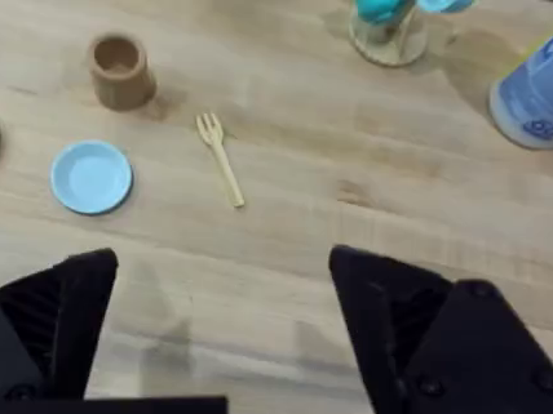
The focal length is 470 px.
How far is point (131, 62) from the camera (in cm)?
48.8
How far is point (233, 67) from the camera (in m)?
0.545
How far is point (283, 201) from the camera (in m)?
0.502
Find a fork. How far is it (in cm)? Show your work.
Pixel: (211, 133)
Endpoints: (205, 114), (236, 207)
Apparent size = √((236 - 205)² + (207 - 114)²) = 98 px
Actual size ≈ 11.0 cm
Depth = focal length × actual size / apparent size = 470 × 11.0 / 98 = 52.8 cm
